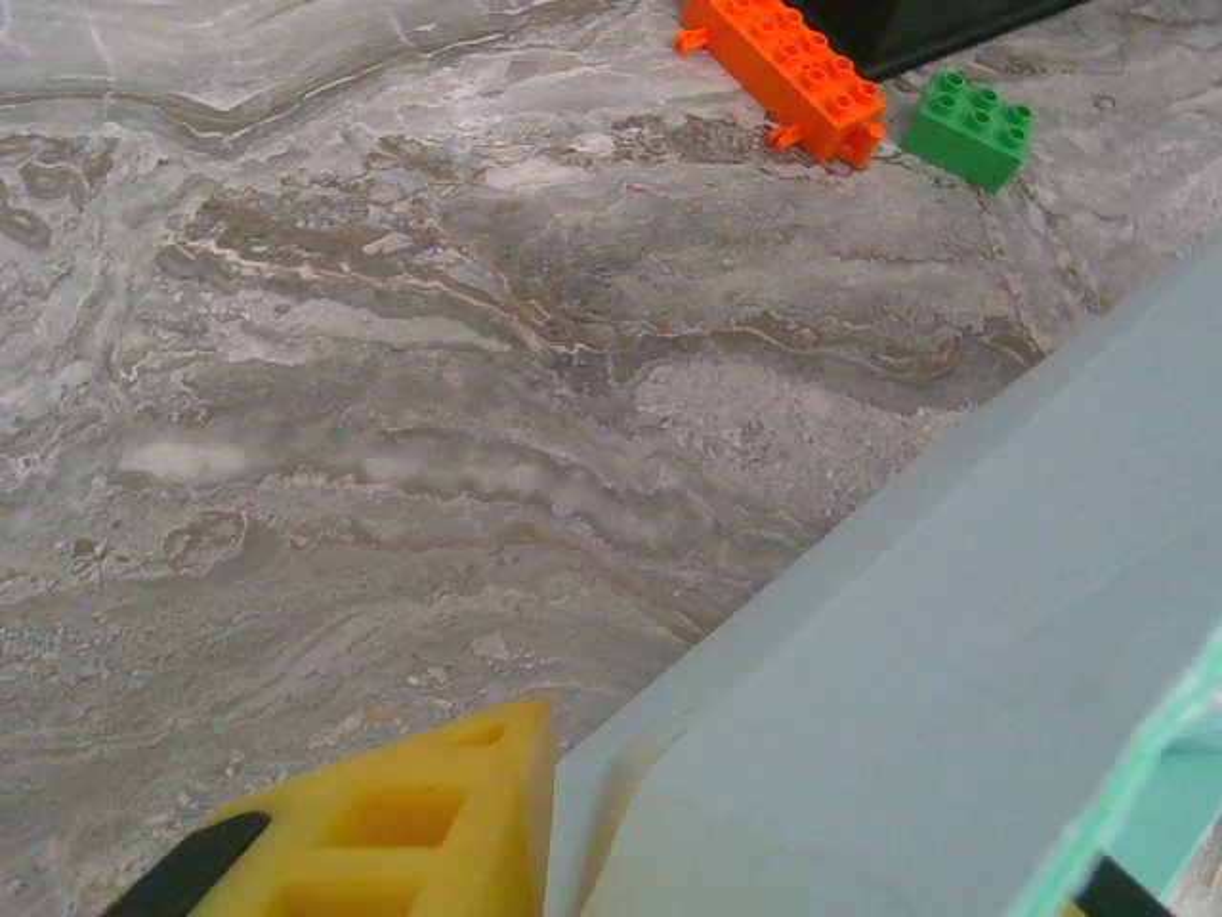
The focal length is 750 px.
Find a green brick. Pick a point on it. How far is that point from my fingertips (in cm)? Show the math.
Where the fingertips would meet: pixel (630, 741), depth ≈ 9.3 cm
Green brick: pixel (969, 132), depth ≈ 31.1 cm
Ahead = object depth - fingertip depth = 31.1 - 9.3 = 21.8 cm
Right of the fingertips ≈ 14.5 cm
Down from the fingertips ≈ -17.2 cm
Total distance = sqrt(ahead^2 + right^2 + down^2) = sqrt(21.8^2 + 14.5^2 + (-17.2)^2) = 31.3 cm
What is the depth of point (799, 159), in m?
0.313
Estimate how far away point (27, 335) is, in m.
0.222
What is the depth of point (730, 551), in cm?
23.3
